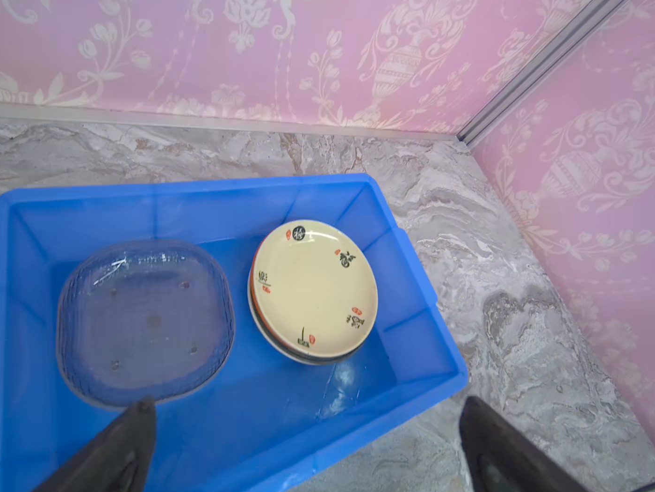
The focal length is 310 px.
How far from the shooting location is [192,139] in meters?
0.426

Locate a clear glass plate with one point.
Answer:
(143, 320)

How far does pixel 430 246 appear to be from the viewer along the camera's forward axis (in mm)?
540

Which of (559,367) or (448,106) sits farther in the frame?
(448,106)

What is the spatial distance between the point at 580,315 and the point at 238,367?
0.692 meters

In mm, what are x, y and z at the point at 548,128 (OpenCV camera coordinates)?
(456, -229, 674)

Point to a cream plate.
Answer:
(317, 283)

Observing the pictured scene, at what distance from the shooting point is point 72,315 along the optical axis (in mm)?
256

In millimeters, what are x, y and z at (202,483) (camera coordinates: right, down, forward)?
(-107, 189, 268)

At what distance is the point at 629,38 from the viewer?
1.838 feet

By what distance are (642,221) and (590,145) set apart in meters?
0.151

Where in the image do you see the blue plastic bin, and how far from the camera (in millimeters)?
(177, 187), 276 millimeters

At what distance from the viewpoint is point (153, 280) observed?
1.008 feet

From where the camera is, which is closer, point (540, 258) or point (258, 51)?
point (258, 51)

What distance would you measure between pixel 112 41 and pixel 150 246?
9.24 inches

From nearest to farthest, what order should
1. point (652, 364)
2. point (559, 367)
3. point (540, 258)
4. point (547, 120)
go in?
point (559, 367) < point (652, 364) < point (547, 120) < point (540, 258)

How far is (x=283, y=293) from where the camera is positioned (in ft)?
1.141

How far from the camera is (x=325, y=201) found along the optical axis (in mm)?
394

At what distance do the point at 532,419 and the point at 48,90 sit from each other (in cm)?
75.7

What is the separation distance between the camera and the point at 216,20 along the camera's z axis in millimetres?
364
